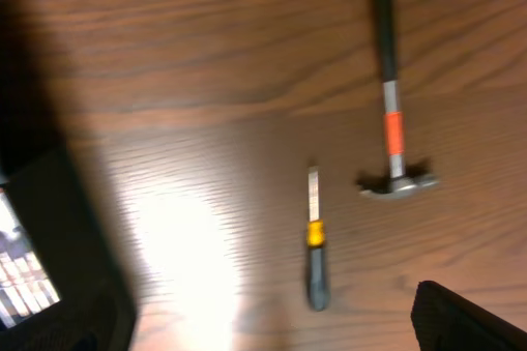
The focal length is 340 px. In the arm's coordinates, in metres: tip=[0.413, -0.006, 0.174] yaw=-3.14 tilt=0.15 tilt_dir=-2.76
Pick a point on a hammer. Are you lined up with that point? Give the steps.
Hammer: pixel (402, 184)
Going straight down, the gripper lands at: (229, 144)
Gap right in the picture ≈ 0.142 m
Gap up in the picture ≈ -0.034 m
Picture right, in the arm's axes = (cos(yaw), sin(yaw)) = (cos(-3.14), sin(-3.14)) = (-1.000, -0.002)
Picture up, in the arm's axes = (-sin(yaw), cos(yaw)) = (0.002, -1.000)
Move = gap right · picture right + gap up · picture up = 0.142 · (-1.000, -0.002) + (-0.034) · (0.002, -1.000) = (-0.142, 0.034) m
Target = tip + move = (0.413, -0.006) + (-0.142, 0.034) = (0.271, 0.028) m
Length of the move = √((-0.142)² + 0.034²) = 0.146 m
Lined up (within 0.02 m)? 0.146 ≥ 0.02, so no
